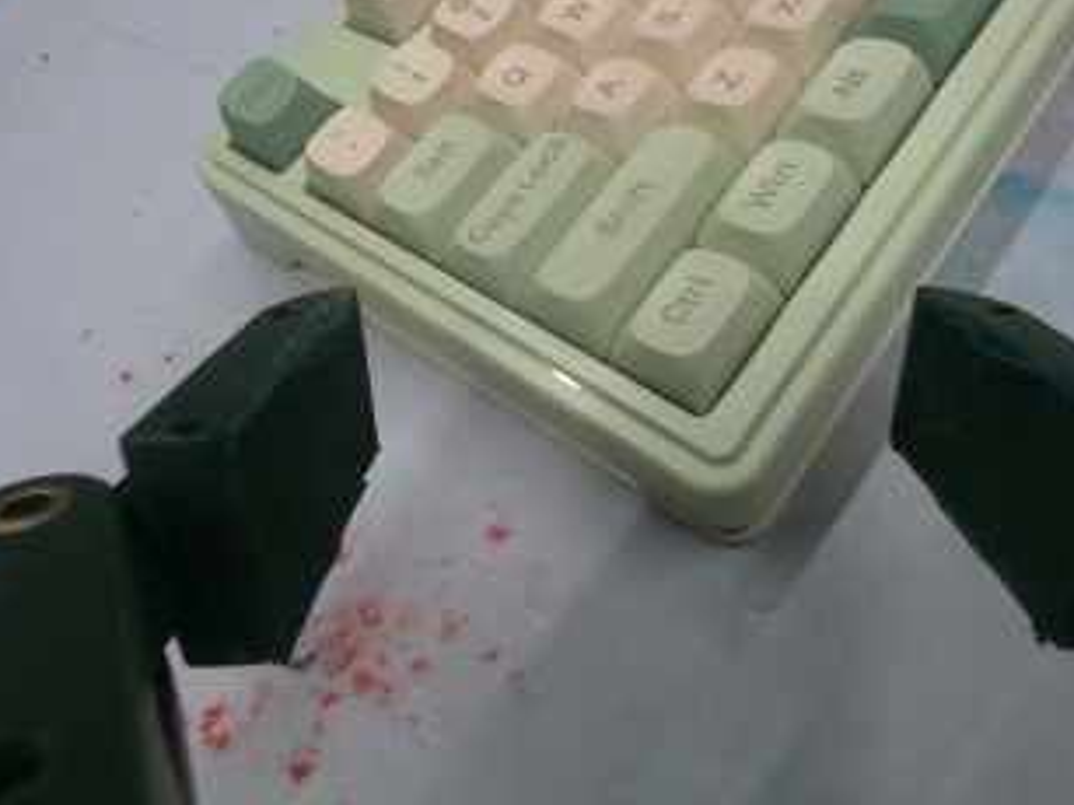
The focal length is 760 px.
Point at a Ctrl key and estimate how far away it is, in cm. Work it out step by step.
Position in the image: (690, 337)
Edges: (654, 388), (739, 263)
Size in pixels = sqrt((739 - 654)**2 + (388 - 263)**2) = 151 px
Physical size ~ 2.2 cm
Distance = focal length * physical size / size in pixels = 760 * 2.2 / 151 = 11.1 cm
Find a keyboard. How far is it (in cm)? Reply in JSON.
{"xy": [634, 169], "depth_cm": 12.5}
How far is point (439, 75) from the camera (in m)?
0.14
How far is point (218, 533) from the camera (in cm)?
7.3
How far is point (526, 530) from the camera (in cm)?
13.4
